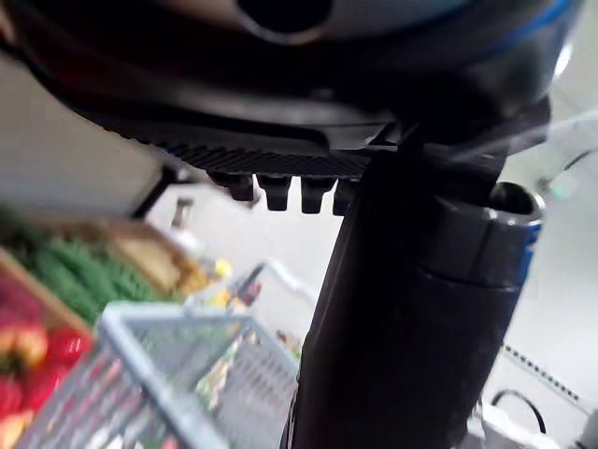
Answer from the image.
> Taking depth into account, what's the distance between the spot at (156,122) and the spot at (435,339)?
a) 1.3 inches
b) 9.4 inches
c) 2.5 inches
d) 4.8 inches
c
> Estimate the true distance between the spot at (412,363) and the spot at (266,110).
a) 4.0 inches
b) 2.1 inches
b
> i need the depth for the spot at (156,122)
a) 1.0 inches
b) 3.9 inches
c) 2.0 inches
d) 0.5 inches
c
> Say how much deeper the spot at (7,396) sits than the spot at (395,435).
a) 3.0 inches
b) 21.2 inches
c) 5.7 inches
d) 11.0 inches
d
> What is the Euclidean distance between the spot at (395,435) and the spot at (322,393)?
0.7 inches.
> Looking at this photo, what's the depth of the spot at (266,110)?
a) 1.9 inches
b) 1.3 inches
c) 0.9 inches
a
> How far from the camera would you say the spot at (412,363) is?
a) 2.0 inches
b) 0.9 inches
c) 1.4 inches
a
